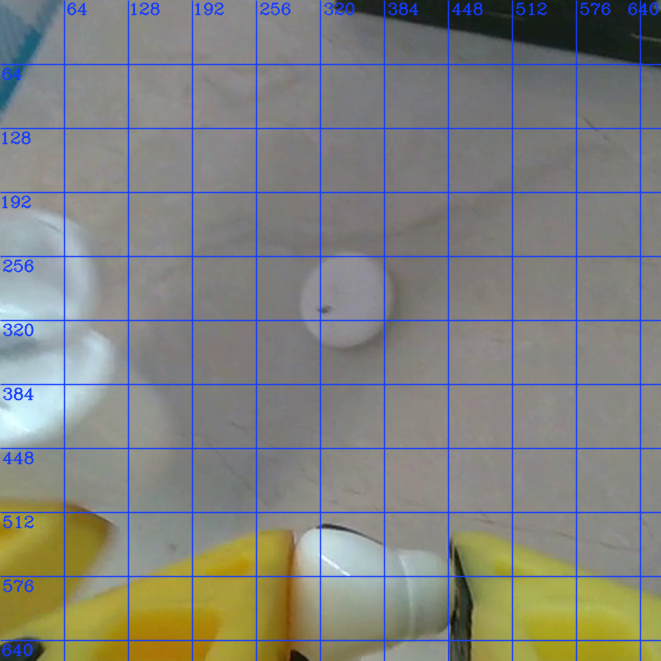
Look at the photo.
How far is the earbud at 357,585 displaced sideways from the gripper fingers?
left: 2 mm
